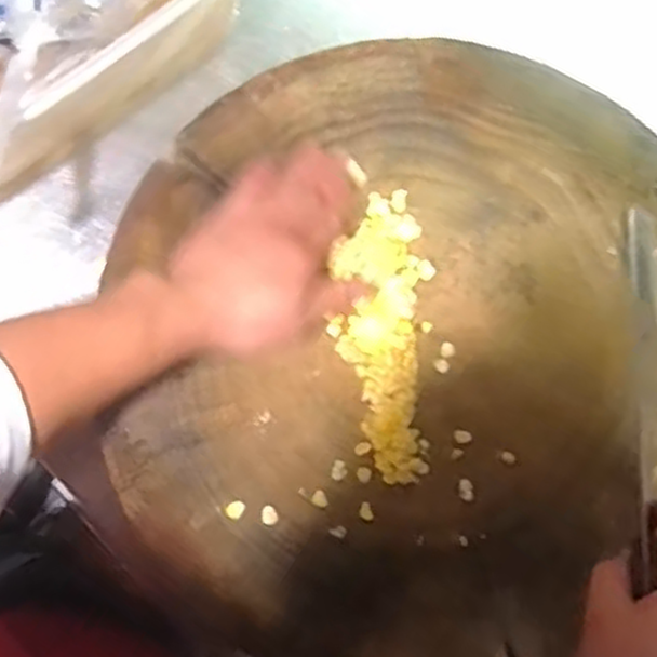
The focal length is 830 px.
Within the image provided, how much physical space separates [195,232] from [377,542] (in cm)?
23.9

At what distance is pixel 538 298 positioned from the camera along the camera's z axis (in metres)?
0.63

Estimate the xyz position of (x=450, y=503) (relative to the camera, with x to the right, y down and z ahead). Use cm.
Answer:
(7.7, 11.5, 58.9)

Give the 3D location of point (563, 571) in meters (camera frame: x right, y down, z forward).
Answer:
(0.149, 0.157, 0.594)

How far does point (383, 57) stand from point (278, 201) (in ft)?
0.48

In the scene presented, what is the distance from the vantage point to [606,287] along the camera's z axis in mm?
632

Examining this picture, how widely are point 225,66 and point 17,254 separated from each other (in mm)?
246

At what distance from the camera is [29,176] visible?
0.65 metres

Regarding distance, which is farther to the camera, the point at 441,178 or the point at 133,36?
the point at 441,178

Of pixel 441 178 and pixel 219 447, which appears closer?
pixel 219 447

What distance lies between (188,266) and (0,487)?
18.7cm

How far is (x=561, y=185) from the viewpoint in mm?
634

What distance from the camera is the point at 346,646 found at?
1.799 feet

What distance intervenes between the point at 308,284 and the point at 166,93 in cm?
25.7

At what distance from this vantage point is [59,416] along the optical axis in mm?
436

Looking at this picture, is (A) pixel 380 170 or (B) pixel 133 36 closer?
(B) pixel 133 36

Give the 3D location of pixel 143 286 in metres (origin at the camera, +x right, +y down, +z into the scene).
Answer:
(-0.116, -0.026, 0.505)

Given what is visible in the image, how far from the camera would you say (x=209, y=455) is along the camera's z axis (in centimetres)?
55.9

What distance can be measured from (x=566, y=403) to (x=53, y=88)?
0.41 meters

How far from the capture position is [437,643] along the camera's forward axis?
55.5cm

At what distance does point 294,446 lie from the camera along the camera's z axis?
22.71 inches
